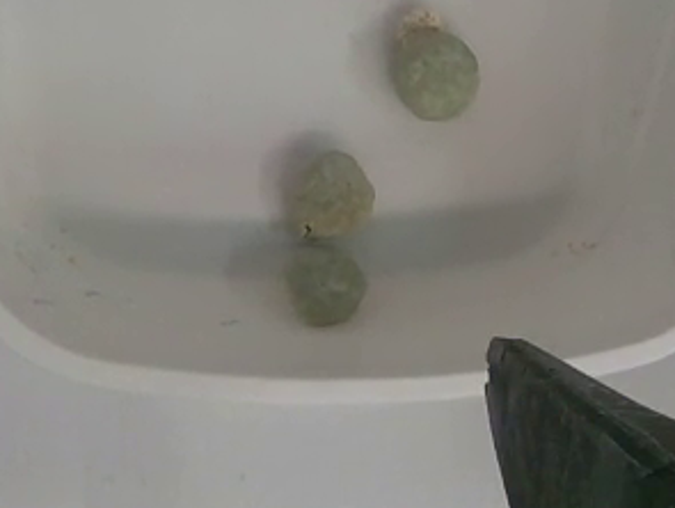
Seen from the camera, the point at x=5, y=234 lies at a depth of 12 inches.
Seen from the camera, the point at x=138, y=136 lies at a depth of 13 inches.
Seen from the camera, the point at x=406, y=24 lies at a depth of 14 inches.
Seen from the camera, the point at x=376, y=502 lies at a depth of 14 inches.
Seen from the camera, the point at x=403, y=268 lies at a depth of 14 inches.
